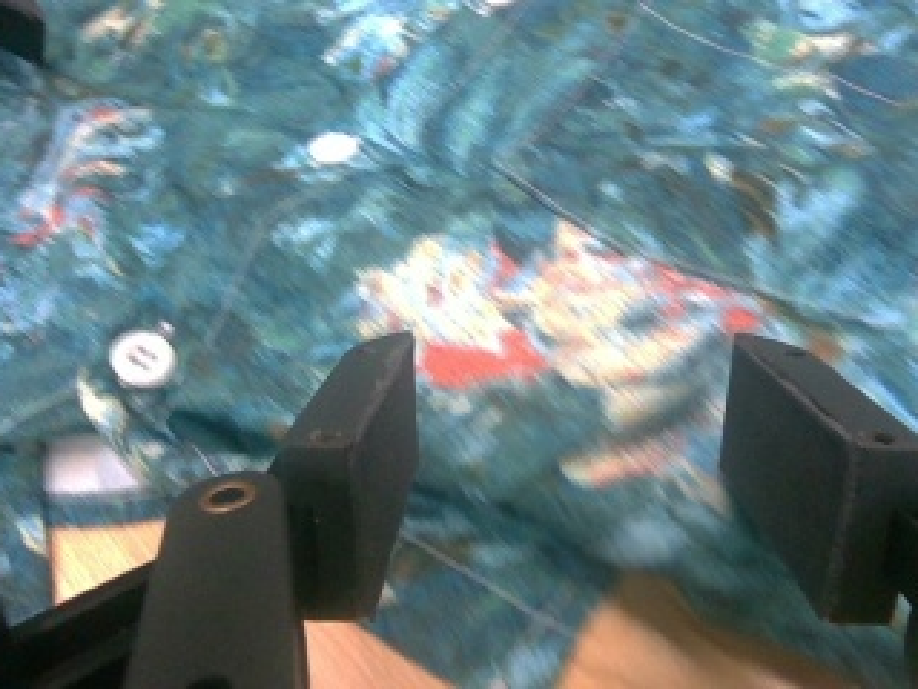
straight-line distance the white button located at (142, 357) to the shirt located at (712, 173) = 0.152m
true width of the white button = 0.017m
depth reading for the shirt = 0.160m
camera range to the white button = 0.156m
